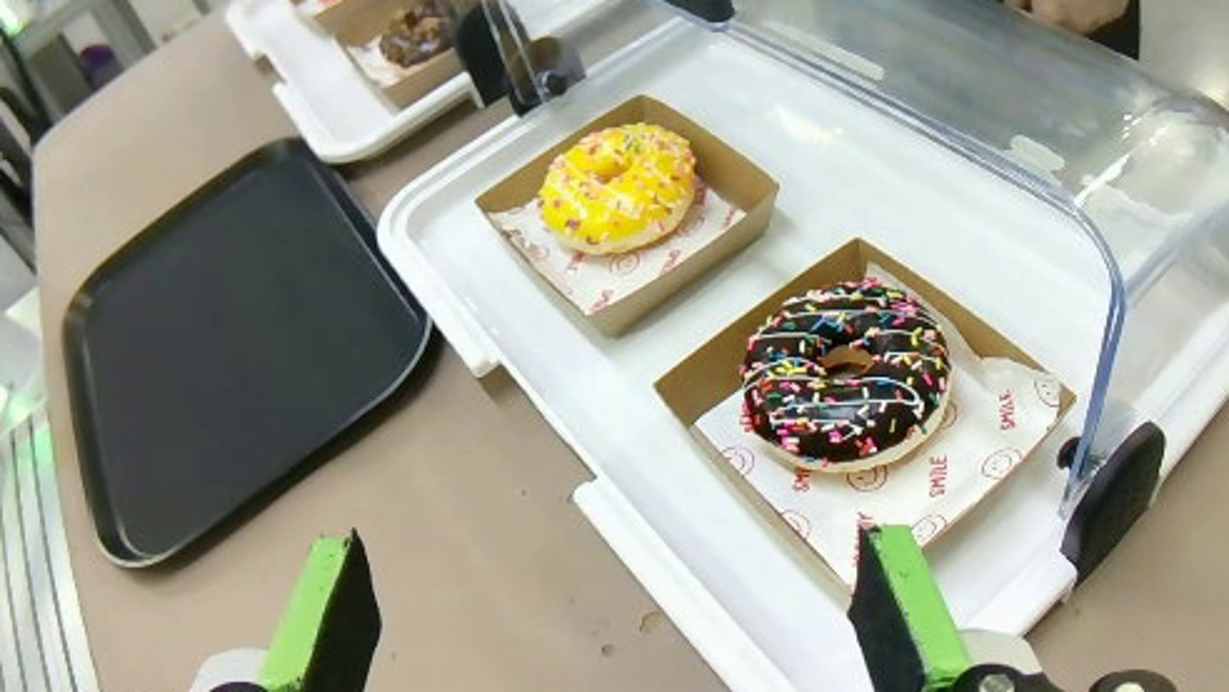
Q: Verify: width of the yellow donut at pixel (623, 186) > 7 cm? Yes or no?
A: Yes
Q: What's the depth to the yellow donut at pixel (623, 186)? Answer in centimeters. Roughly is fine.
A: It's 51 cm away.
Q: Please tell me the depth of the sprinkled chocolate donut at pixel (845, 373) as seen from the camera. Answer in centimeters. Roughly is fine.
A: The depth is 38 cm.
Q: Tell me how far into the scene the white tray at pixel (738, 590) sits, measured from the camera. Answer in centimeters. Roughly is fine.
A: Maybe 36 cm.
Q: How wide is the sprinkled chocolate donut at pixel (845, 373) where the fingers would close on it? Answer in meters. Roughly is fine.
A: About 0.09 m.
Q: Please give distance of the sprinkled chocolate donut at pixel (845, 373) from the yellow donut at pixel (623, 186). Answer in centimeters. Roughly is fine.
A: It's about 18 cm.
